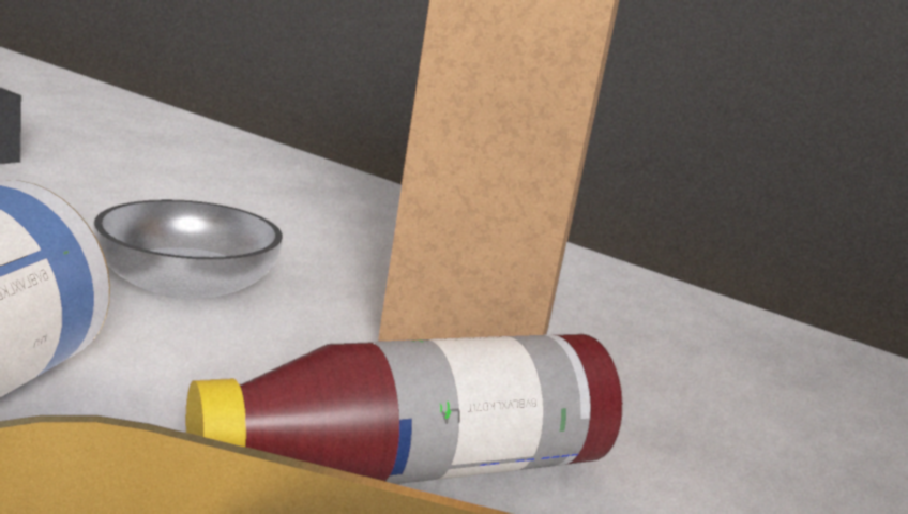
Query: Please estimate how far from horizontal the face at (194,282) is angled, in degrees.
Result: 65°.
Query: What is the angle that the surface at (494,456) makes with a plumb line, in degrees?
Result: 16°.
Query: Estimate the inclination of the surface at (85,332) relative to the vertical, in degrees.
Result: 19°.
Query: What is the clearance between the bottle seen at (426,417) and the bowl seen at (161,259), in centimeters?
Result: 11.6 centimeters.
